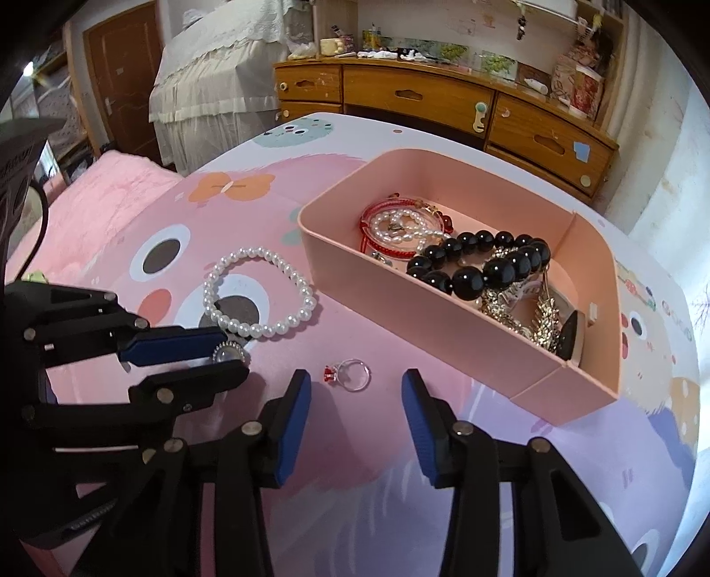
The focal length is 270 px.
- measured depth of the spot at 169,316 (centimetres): 15.1
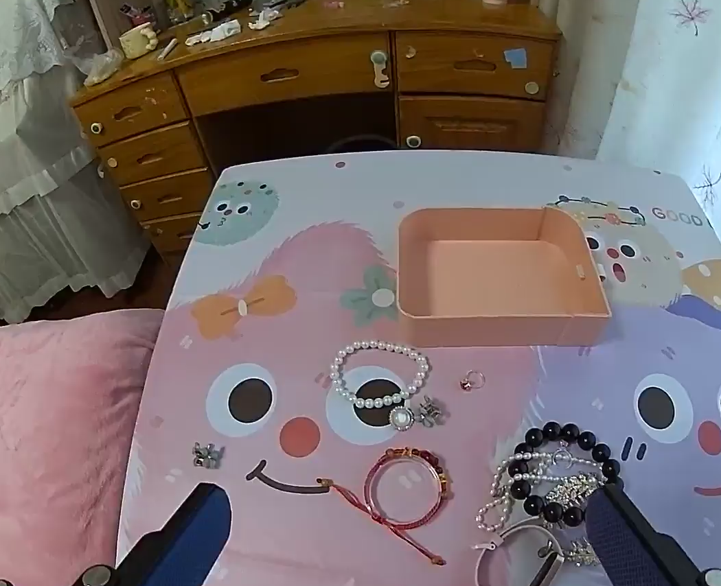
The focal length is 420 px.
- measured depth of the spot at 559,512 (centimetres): 23.9
